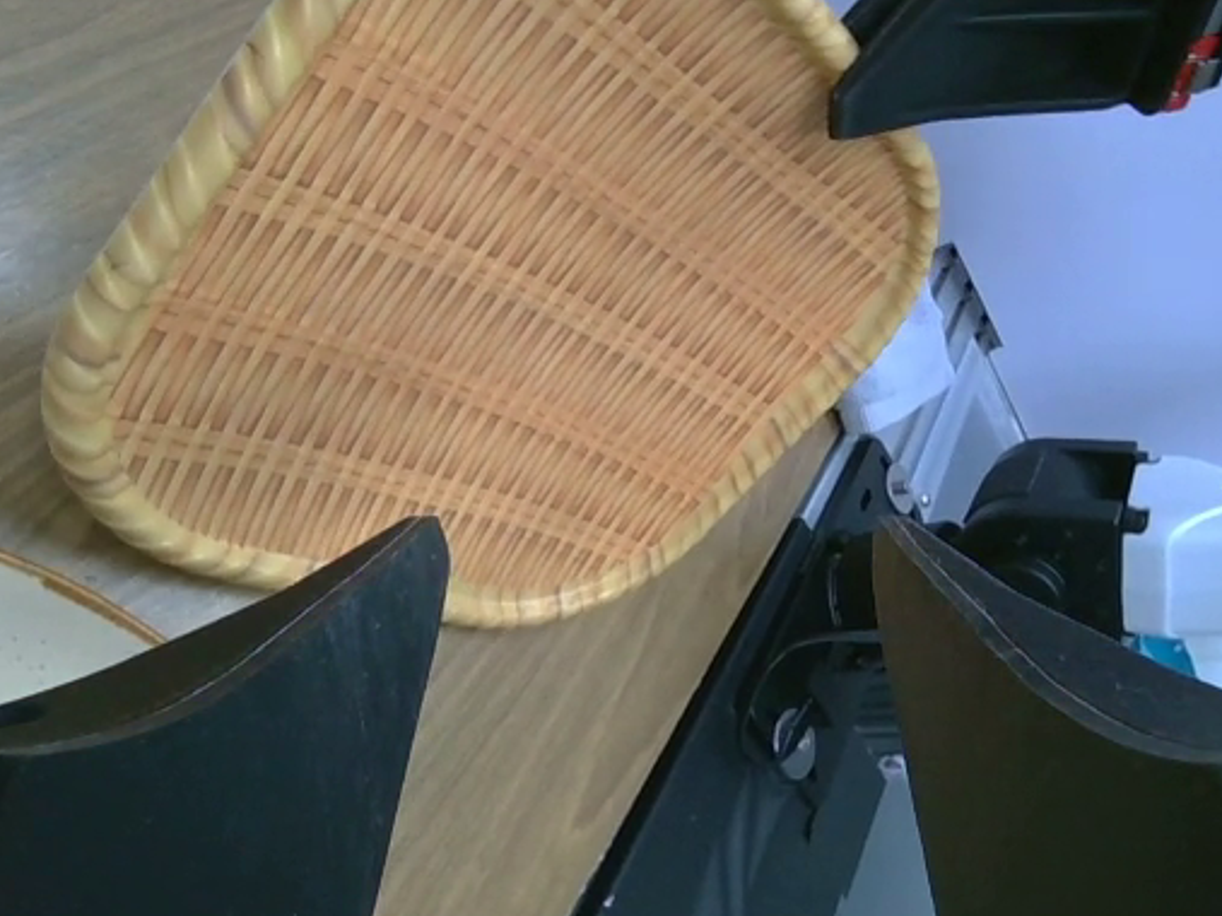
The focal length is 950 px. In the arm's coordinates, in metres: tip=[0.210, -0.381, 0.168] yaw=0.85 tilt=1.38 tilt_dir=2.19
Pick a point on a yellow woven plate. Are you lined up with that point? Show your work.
Yellow woven plate: at (504, 249)
Spot straight below the gripper: (211, 645)
Offset right in the image ≈ 0.019 m
Offset up in the image ≈ 0.094 m
Image right, in the arm's axes = (cos(yaw), sin(yaw)) = (cos(0.85), sin(0.85)) = (0.660, 0.751)
Image up, in the arm's axes = (-sin(yaw), cos(yaw)) = (-0.751, 0.660)
Move = offset right × image right + offset up × image up = 0.019 × (0.660, 0.751) + 0.094 × (-0.751, 0.660) = (-0.058, 0.076) m
Target = tip + move = (0.210, -0.381) + (-0.058, 0.076) = (0.152, -0.305) m
Distance to move = √((-0.058)² + 0.076²) = 0.096 m
Lined up (within 0.02 m)? 0.096 ≥ 0.02, so no
